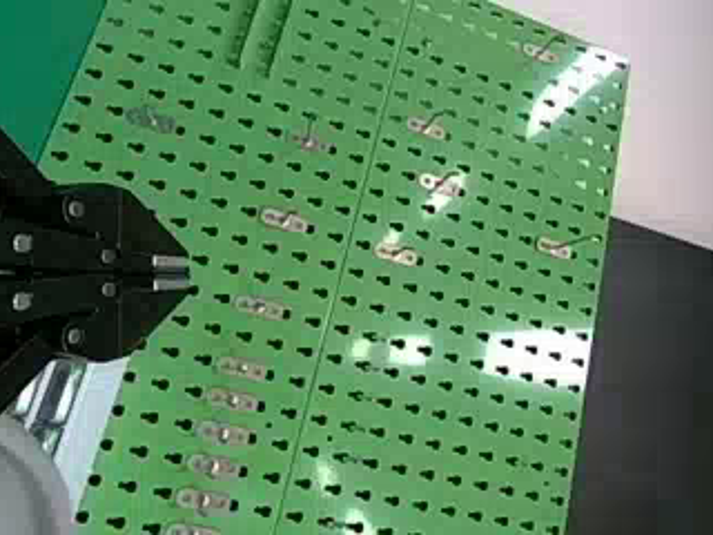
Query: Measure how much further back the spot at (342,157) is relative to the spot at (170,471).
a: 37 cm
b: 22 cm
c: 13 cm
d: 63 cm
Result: c
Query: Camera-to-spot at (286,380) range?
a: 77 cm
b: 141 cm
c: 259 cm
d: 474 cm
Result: a
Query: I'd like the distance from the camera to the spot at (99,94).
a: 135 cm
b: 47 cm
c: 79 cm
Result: c
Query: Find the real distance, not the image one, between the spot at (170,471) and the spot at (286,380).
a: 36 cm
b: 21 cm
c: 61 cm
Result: b
